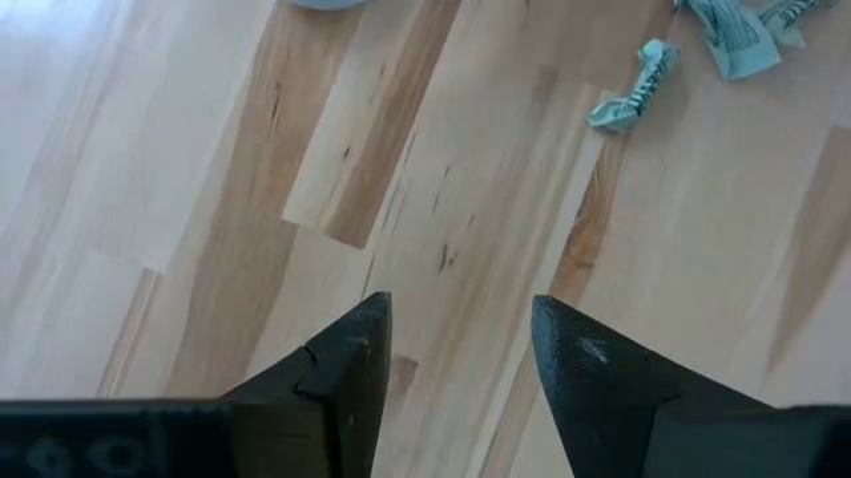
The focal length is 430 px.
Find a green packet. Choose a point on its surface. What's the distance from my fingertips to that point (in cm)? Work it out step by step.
Where the fingertips would meet: at (468, 318), depth ≈ 11.0 cm
Green packet: at (618, 112), depth ≈ 19.3 cm
Ahead = object depth - fingertip depth = 19.3 - 11.0 = 8.3 cm
Right of the fingertips ≈ 7.6 cm
Down from the fingertips ≈ -7.8 cm
Distance = √(ahead² + right² + down²) = √(8.3² + 7.6² + (-7.8)²) = 13.7 cm
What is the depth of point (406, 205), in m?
0.204
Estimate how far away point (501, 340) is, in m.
0.199
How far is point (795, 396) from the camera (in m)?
0.191
